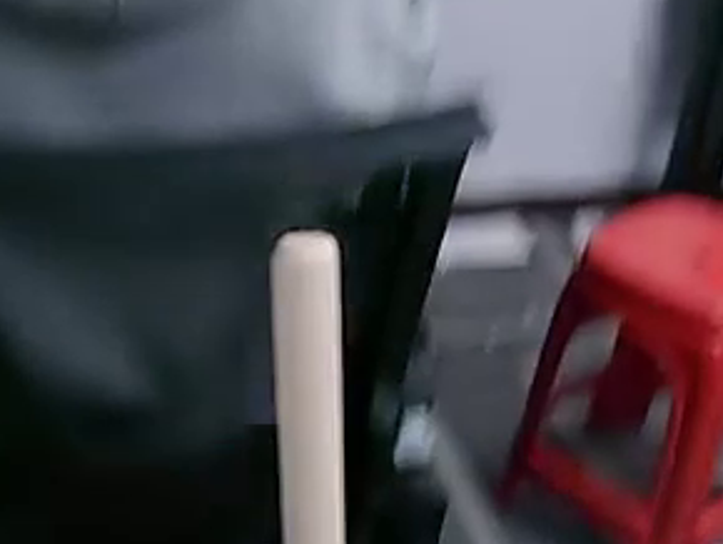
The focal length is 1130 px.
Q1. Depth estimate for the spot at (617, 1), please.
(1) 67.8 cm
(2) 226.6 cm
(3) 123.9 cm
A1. (2) 226.6 cm

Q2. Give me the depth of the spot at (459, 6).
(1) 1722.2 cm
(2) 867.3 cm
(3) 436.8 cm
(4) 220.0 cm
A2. (4) 220.0 cm

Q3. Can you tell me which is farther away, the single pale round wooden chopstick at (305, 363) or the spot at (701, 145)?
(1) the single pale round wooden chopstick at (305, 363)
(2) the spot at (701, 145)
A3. (2) the spot at (701, 145)

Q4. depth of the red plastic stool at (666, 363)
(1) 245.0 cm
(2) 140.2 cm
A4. (2) 140.2 cm

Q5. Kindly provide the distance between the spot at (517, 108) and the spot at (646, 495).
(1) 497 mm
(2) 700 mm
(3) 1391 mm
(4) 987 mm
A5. (4) 987 mm

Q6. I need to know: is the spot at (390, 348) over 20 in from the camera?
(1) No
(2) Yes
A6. (2) Yes

